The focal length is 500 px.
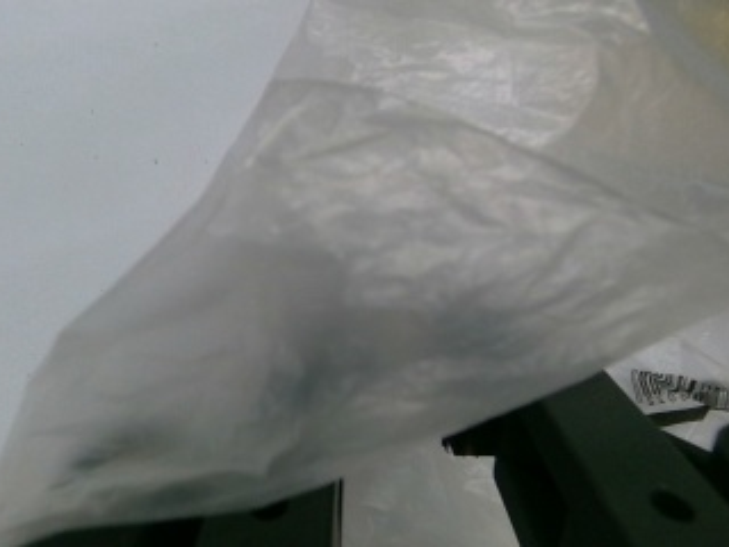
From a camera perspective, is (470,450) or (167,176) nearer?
(470,450)

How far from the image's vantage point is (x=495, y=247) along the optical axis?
12.0cm

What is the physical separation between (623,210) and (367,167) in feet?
0.235

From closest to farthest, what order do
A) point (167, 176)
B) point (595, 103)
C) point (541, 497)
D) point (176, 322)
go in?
point (541, 497) < point (176, 322) < point (167, 176) < point (595, 103)

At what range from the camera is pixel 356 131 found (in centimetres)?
12.8

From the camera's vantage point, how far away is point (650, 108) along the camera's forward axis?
0.555 ft

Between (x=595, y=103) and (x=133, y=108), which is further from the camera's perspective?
(x=595, y=103)

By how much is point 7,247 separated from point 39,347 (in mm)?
23

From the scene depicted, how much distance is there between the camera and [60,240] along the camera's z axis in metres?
0.102

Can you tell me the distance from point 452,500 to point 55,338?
79mm

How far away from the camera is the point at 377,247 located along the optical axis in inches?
4.30

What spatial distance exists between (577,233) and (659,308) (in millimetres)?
27

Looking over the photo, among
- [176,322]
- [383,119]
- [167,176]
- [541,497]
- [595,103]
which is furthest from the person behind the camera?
[595,103]

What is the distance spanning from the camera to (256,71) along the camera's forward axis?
12.9 cm

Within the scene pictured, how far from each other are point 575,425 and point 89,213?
101 mm

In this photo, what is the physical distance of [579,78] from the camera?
0.167 meters

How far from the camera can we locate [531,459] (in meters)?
0.066

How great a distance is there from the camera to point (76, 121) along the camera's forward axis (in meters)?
0.111

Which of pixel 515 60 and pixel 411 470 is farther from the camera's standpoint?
pixel 515 60

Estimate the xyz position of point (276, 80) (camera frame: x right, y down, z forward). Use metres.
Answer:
(-0.022, -0.048, 0.121)

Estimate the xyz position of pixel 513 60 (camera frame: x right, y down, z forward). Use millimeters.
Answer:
(50, -71, 166)

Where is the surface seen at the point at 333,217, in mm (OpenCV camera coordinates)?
(-7, -12, 110)

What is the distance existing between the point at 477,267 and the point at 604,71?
0.344 ft
